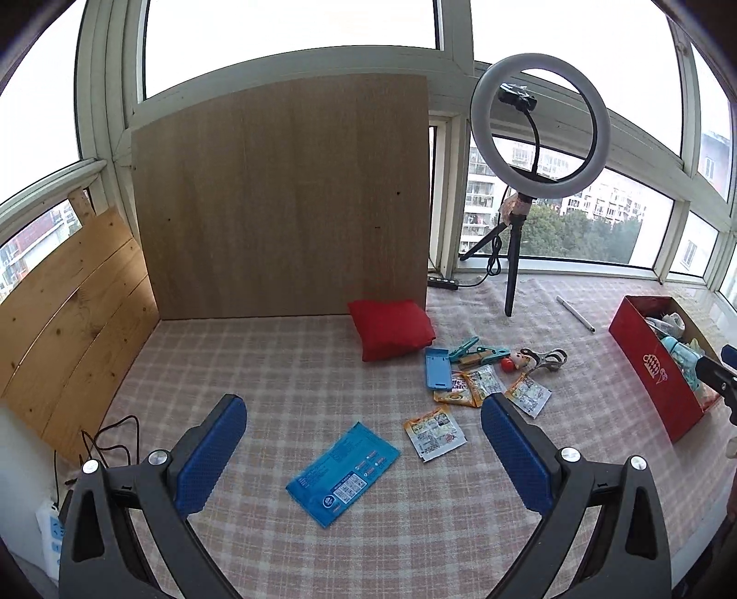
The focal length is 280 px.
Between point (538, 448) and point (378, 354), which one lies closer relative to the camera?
point (538, 448)

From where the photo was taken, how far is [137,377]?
37.5 cm

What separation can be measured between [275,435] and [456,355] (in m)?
0.276

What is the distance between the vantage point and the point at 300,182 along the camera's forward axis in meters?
0.396

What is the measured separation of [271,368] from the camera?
0.405 metres

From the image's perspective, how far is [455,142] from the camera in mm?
413

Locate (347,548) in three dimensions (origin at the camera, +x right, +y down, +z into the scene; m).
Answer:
(-0.017, 0.236, 0.211)

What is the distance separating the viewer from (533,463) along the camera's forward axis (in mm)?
63

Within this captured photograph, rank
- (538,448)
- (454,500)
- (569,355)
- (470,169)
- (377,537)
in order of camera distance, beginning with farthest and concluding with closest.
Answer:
(470,169)
(569,355)
(454,500)
(377,537)
(538,448)

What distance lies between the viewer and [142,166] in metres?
0.353

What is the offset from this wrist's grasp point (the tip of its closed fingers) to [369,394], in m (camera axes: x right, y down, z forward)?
(0.007, 0.074, 0.238)

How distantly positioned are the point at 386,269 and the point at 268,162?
0.259 meters

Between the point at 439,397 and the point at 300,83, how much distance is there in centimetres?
50.5

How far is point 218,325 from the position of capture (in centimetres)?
48.5

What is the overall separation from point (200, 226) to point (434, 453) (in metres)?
0.500

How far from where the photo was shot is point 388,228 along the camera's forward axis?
43.2 cm

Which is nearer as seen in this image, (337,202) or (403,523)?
(403,523)

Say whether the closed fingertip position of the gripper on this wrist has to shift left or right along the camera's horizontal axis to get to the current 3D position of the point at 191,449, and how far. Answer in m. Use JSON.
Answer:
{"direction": "left", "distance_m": 0.053}

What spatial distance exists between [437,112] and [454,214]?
7.77 inches

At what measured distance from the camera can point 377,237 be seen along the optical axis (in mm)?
438

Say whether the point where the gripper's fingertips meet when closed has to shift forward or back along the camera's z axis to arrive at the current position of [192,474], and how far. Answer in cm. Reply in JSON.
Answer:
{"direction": "back", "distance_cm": 7.0}

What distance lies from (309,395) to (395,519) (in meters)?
0.198

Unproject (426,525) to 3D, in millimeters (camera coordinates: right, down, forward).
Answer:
(64, 220, 228)

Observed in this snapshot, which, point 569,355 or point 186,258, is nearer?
point 569,355

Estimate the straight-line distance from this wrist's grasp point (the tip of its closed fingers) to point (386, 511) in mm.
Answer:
209

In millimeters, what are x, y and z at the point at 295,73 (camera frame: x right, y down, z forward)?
(-109, -379, 318)

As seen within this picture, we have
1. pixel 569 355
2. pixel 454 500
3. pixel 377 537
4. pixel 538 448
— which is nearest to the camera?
pixel 538 448
